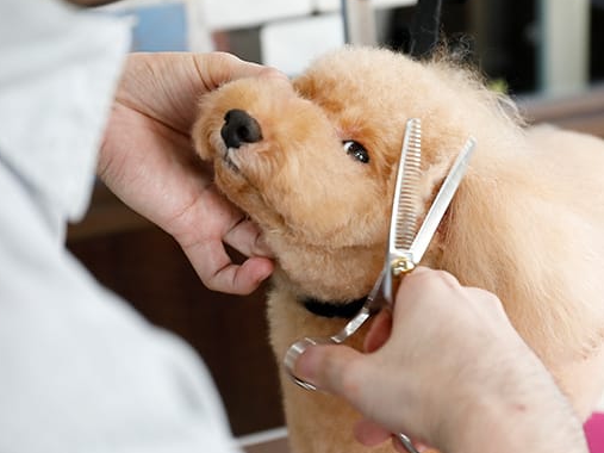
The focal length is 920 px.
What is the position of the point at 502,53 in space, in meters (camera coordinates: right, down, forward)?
(0.56, -0.49, 2.56)

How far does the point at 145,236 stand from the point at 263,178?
0.80 m

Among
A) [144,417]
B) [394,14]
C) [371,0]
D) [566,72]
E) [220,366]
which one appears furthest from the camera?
[566,72]

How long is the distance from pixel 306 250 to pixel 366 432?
0.47ft

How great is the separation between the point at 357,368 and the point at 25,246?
22 centimetres

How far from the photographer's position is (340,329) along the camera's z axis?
704 mm

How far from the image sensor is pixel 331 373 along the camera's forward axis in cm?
54

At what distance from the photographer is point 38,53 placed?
16.0 inches

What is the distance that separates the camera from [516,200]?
0.64 meters

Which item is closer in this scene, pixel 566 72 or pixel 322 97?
pixel 322 97

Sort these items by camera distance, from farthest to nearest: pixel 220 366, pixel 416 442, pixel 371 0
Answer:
pixel 220 366 > pixel 371 0 > pixel 416 442

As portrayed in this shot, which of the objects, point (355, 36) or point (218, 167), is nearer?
point (218, 167)

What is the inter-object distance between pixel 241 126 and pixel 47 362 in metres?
0.28

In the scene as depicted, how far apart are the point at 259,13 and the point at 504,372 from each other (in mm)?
956

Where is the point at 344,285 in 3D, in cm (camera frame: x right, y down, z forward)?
(3, 4, 69)

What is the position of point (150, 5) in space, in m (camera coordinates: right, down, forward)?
(-0.22, -0.32, 1.32)

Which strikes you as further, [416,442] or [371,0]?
[371,0]

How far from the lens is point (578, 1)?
7.41ft

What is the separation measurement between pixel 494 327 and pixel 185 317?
3.18 feet

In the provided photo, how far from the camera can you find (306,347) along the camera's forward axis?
24.1 inches

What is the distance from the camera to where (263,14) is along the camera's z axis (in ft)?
4.48

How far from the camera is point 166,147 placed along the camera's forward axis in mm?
714

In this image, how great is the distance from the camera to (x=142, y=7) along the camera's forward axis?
1.32 m
